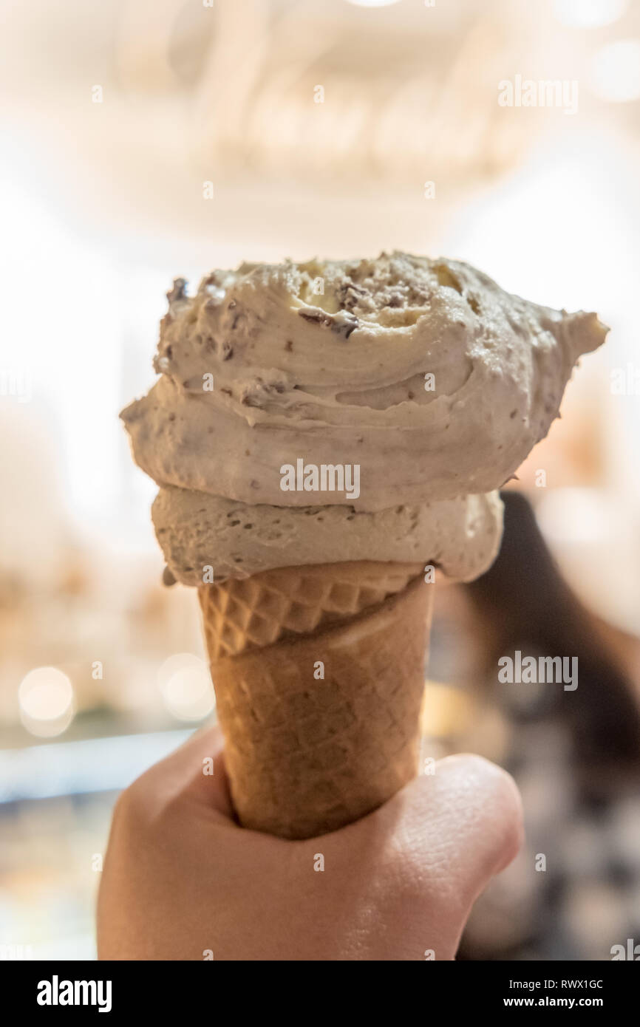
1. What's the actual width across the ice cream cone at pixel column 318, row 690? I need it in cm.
4.6 cm.
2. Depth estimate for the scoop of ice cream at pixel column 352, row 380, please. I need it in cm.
19.8 cm.
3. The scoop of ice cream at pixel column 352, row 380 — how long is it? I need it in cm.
9.6 cm.
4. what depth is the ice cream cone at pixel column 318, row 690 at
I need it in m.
0.220 m.
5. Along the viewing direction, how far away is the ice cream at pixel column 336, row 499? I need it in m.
0.204 m.
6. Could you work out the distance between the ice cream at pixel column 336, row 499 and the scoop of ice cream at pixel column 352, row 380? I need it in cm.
2.4 cm.
